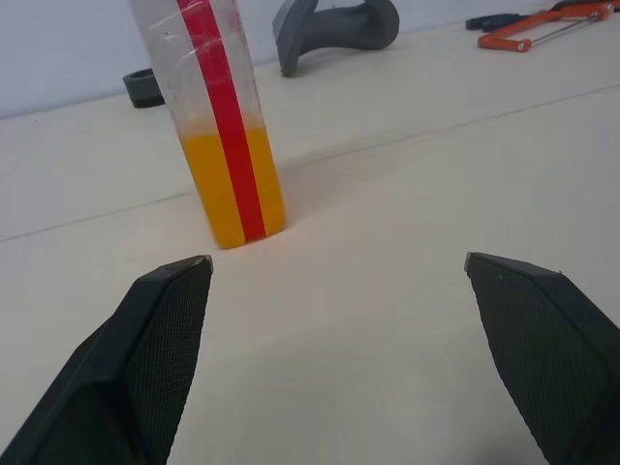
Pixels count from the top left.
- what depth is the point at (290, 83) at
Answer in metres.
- 0.457 metres
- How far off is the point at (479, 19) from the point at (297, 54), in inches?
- 11.6 inches
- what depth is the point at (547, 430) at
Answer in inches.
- 2.8 inches
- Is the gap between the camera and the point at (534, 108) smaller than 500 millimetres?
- yep
